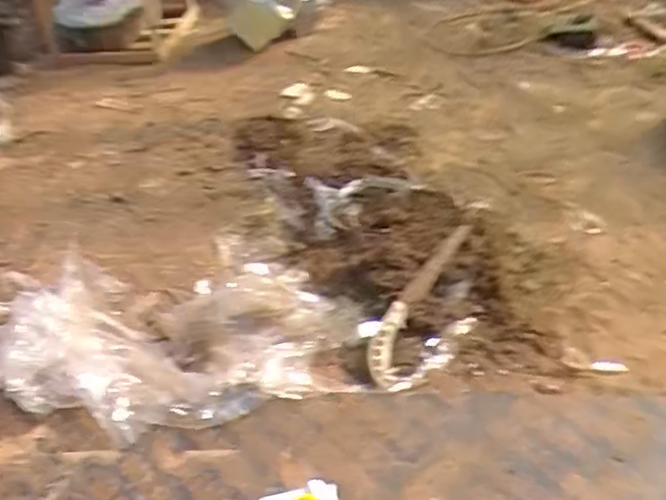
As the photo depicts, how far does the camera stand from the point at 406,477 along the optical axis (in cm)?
94.6

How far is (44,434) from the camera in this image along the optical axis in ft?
3.379

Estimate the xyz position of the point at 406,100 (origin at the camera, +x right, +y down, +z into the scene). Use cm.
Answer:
(24.4, -50.2, 226.3)

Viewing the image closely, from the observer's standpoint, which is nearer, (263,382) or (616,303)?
(263,382)

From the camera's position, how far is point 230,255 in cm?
143.5

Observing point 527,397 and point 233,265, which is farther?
point 233,265

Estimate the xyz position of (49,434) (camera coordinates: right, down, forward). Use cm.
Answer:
(-44.7, 29.1, 102.6)

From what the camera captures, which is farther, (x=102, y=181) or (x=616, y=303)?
(x=102, y=181)

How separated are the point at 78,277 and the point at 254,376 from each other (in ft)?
1.406

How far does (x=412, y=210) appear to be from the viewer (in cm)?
149.9

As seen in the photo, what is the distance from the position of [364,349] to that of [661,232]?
2.620 feet

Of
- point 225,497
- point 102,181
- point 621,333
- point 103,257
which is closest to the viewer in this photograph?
point 225,497

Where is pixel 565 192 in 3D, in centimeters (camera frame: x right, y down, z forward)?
(56.8, -13.9, 166.6)

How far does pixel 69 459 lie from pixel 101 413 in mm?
79

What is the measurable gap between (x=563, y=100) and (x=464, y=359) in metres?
1.357

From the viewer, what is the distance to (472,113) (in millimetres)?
2295

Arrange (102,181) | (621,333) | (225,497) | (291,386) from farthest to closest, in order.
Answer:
(102,181) > (621,333) > (291,386) > (225,497)

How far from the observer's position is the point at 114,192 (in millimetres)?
1715

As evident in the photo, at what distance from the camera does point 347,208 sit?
150.9 cm

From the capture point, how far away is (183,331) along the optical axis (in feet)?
3.815

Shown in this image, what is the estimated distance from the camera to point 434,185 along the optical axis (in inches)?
63.97

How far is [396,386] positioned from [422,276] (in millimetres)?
234

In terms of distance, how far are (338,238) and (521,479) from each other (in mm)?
638
